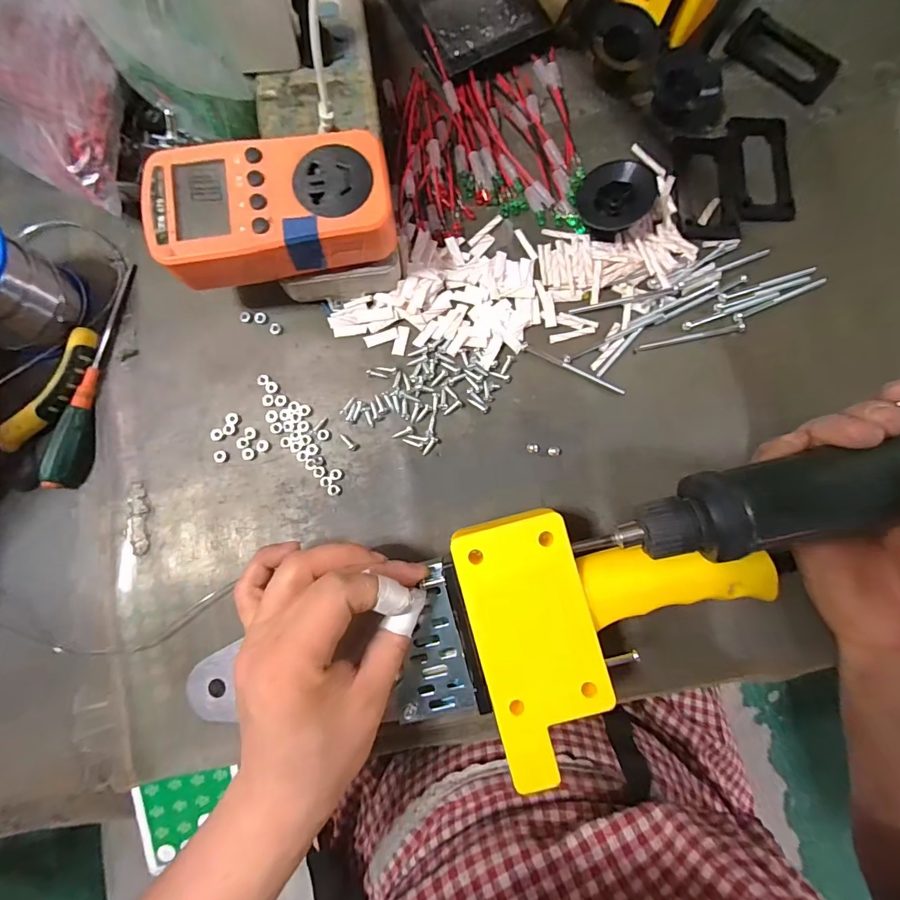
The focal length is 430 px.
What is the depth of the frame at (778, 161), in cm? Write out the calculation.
Opposite edges: (755, 117), (767, 222)
Actual size ≈ 7.6 cm
Size in pixels = √((767 - 755)² + (222 - 117)²) = 106 px
Depth = focal length · actual size / size in pixels = 430 · 7.6 / 106 = 30.8 cm
